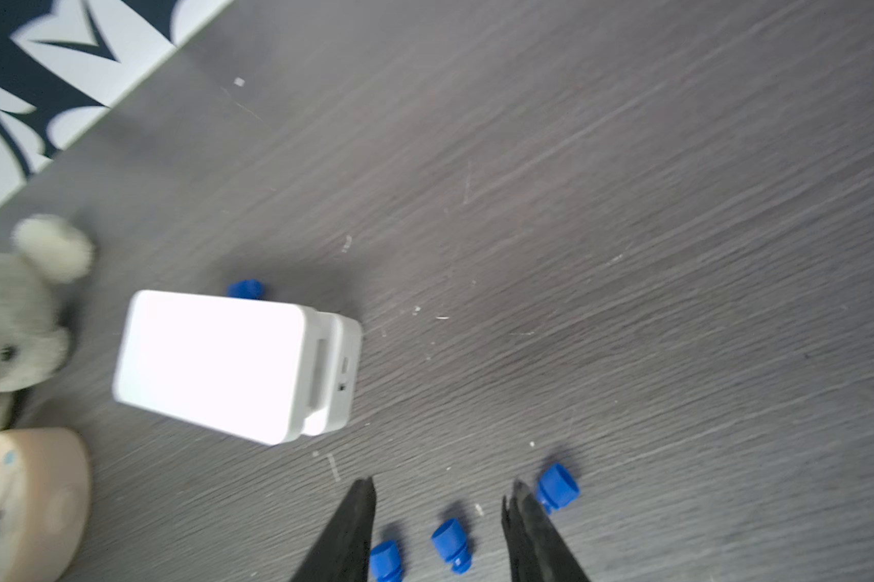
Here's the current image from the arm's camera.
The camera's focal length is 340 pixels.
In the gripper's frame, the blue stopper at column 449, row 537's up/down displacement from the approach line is 8.9 centimetres down.
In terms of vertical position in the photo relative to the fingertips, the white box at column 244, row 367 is further up.
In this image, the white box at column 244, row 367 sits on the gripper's left.
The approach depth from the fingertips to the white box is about 8.7 centimetres.
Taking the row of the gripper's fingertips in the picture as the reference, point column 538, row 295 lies above it.
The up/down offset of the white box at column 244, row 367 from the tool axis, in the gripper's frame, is 2.4 centimetres down.
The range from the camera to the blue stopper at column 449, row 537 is 17.3 centimetres.
